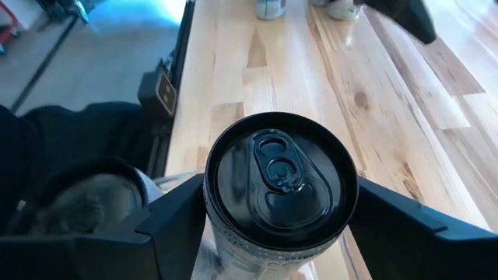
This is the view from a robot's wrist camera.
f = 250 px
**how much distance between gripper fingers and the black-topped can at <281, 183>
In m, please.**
0.024m

